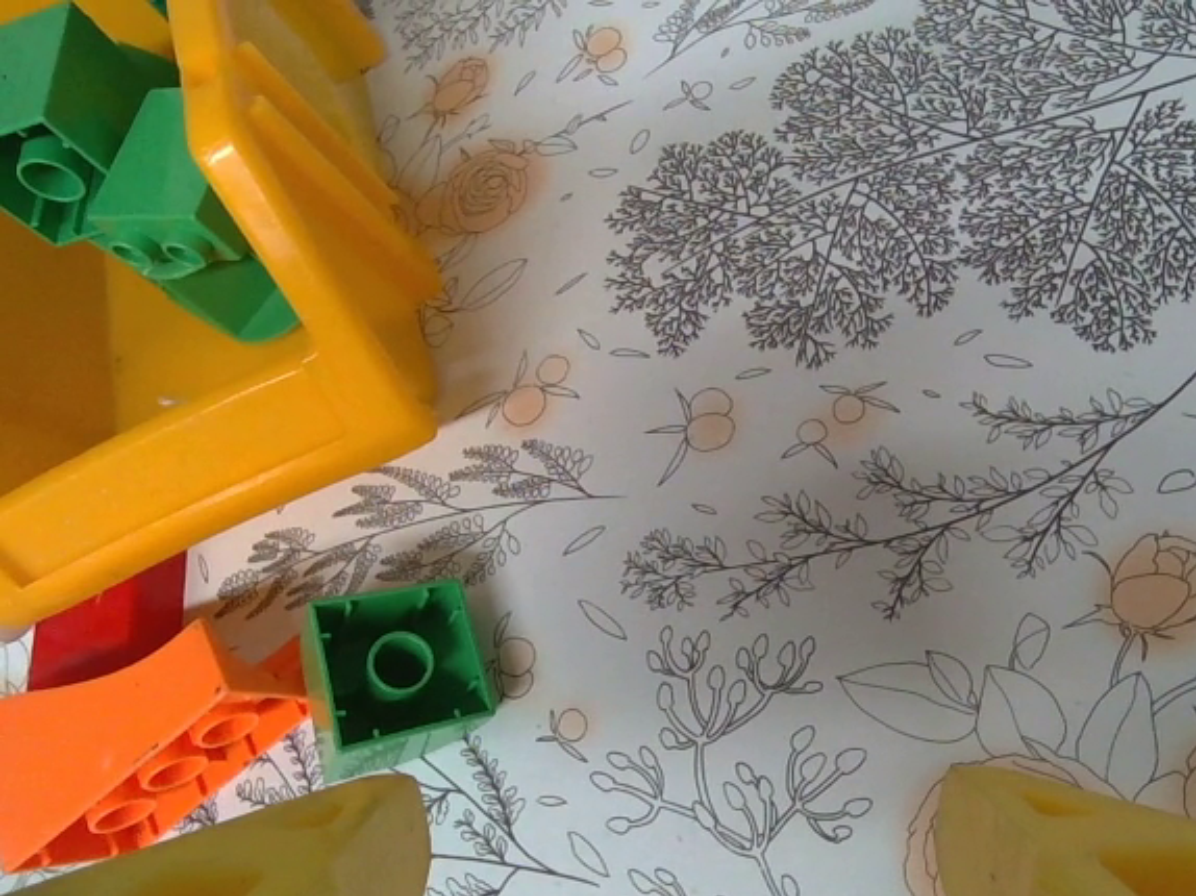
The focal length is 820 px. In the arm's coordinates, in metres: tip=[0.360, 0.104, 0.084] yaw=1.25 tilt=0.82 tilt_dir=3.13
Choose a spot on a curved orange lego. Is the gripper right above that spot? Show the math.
Curved orange lego: pixel (109, 759)
Where the gripper would land: (793, 795)
Offset right in the picture ≈ -0.135 m
Offset up in the picture ≈ 0.009 m
Picture right, in the arm's axes = (cos(yaw), sin(yaw)) = (cos(1.25), sin(1.25)) = (0.315, 0.949)
Picture up, in the arm's axes = (-sin(yaw), cos(yaw)) = (-0.949, 0.315)
Move = offset right · picture right + offset up · picture up = -0.135 · (0.315, 0.949) + 0.009 · (-0.949, 0.315) = (-0.051, -0.125) m
Goal = tip + move = (0.360, 0.104) + (-0.051, -0.125) = (0.309, -0.021) m
Distance to move = √((-0.051)² + (-0.125)²) = 0.135 m
Lined up (within 0.02 m)? 0.135 ≥ 0.02, so no
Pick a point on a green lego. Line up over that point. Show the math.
Green lego: pixel (401, 682)
Where the gripper would land: (793, 795)
Offset right in the picture ≈ -0.077 m
Offset up in the picture ≈ 0.024 m
Picture right, in the arm's axes = (cos(yaw), sin(yaw)) = (cos(1.25), sin(1.25)) = (0.315, 0.949)
Picture up, in the arm's axes = (-sin(yaw), cos(yaw)) = (-0.949, 0.315)
Move = offset right · picture right + offset up · picture up = -0.077 · (0.315, 0.949) + 0.024 · (-0.949, 0.315) = (-0.047, -0.066) m
Goal = tip + move = (0.360, 0.104) + (-0.047, -0.066) = (0.313, 0.038) m
Distance to move = √((-0.047)² + (-0.066)²) = 0.081 m
Lined up to begin with (within 0.02 m)? 0.081 ≥ 0.02, so no
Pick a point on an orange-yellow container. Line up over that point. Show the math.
Orange-yellow container: pixel (155, 432)
Where the gripper would land: (793, 795)
Offset right in the picture ≈ -0.122 m
Offset up in the picture ≈ 0.074 m
Picture right, in the arm's axes = (cos(yaw), sin(yaw)) = (cos(1.25), sin(1.25)) = (0.315, 0.949)
Picture up, in the arm's axes = (-sin(yaw), cos(yaw)) = (-0.949, 0.315)
Move = offset right · picture right + offset up · picture up = -0.122 · (0.315, 0.949) + 0.074 · (-0.949, 0.315) = (-0.109, -0.092) m
Goal = tip + move = (0.360, 0.104) + (-0.109, -0.092) = (0.251, 0.012) m
Distance to move = √((-0.109)² + (-0.092)²) = 0.143 m
Lined up to begin with (within 0.02 m)? 0.143 ≥ 0.02, so no
